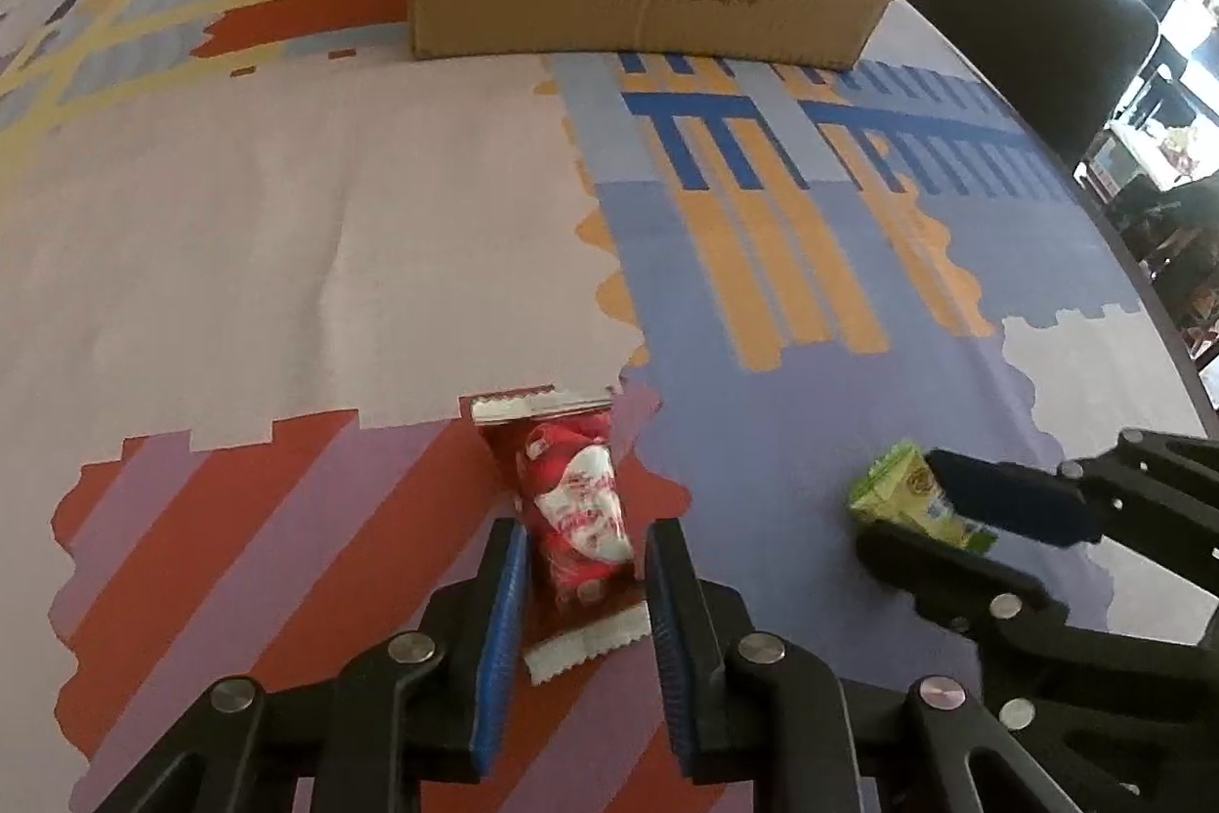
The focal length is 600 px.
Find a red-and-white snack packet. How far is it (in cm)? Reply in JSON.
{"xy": [547, 441], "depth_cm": 12.9}
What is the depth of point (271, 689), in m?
0.112
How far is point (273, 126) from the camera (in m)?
0.201
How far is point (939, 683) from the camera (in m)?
0.064
